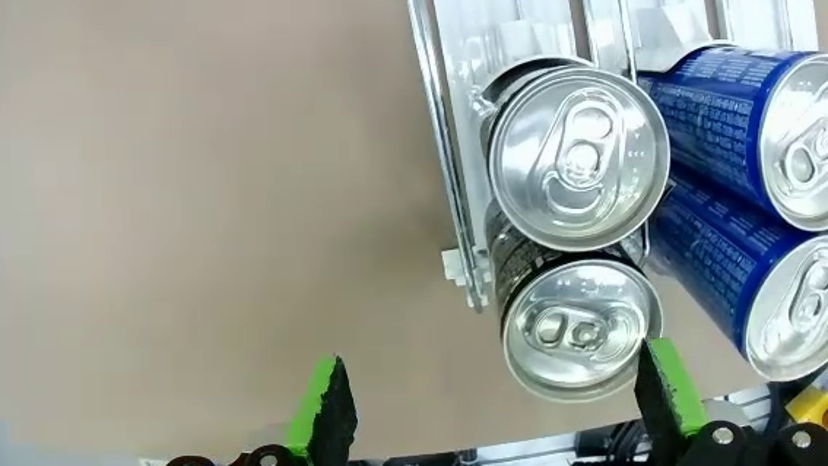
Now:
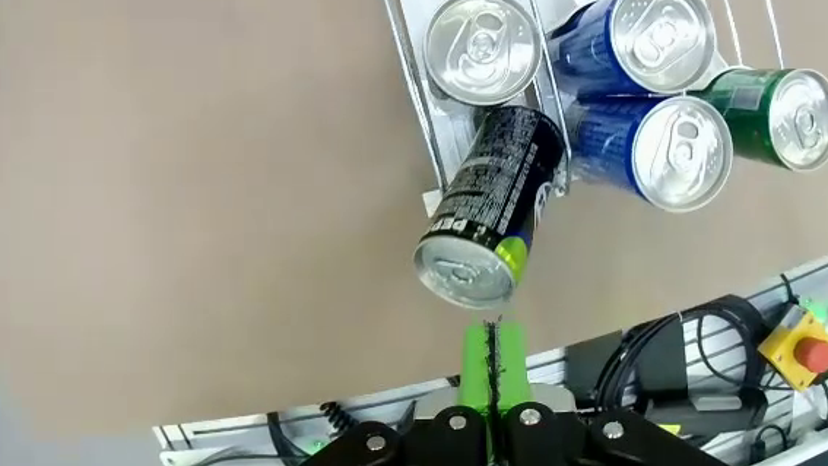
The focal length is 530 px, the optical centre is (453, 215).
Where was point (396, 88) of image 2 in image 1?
[416, 118]
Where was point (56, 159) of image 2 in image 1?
[12, 165]
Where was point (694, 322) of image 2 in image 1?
hidden
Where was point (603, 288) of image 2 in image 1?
hidden
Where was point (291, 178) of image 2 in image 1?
[281, 219]
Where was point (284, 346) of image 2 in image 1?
[268, 402]
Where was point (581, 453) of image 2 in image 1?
on the gripper
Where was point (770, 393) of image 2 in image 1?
hidden
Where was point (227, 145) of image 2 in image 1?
[203, 170]
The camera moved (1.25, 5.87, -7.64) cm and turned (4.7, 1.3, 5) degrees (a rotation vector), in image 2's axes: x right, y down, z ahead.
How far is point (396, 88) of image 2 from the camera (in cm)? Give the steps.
Match in image 1: (416, 118)
Lens distortion: small
With the camera's turn undone = (416, 118) rotated by (-4.7, -1.3, -5) degrees = (398, 166)
Shift in y = 166 − 88 = 78 px
Pixels from centre = 166 − 215 = -49 px
Depth = (focal length × move down − pixels from centre × move ahead) ÷ shift = (530 × 5.87 − (-49) × (-7.64)) ÷ 78 = (3111.1 − 374.36) ÷ 78 = 2736.74 ÷ 78 = 35.1 cm
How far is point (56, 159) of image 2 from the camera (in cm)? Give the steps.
Match in image 1: (12, 165)
Lens distortion: too large to triangulate
Depth ≈ 33.9 cm
